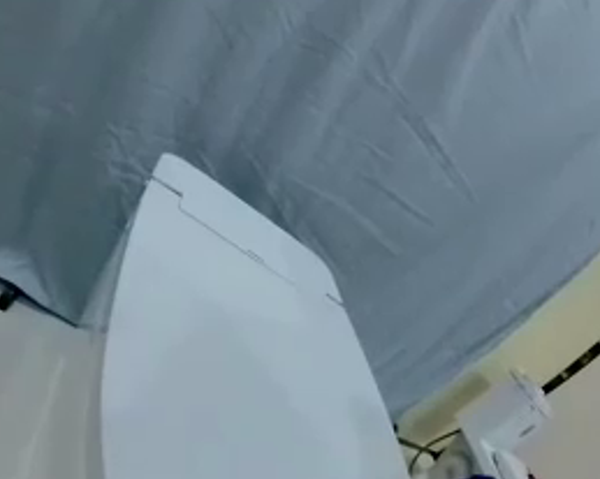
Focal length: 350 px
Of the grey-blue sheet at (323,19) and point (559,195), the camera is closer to the grey-blue sheet at (323,19).
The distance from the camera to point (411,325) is one thousand forty-five millimetres.
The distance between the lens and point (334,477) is two hundred sixty-nine millimetres.
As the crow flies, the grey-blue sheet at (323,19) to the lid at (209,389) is six hundred ninety millimetres.
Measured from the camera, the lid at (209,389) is two hundred forty-four millimetres away.
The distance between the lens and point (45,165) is six hundred thirty-eight millimetres.
